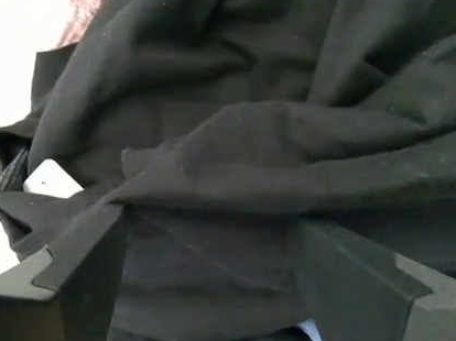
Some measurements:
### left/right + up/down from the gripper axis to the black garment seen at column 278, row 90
Right 3.3 cm, then up 3.0 cm

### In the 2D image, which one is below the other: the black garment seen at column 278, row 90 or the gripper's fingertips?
The gripper's fingertips

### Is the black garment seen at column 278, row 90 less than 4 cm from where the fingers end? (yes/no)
No

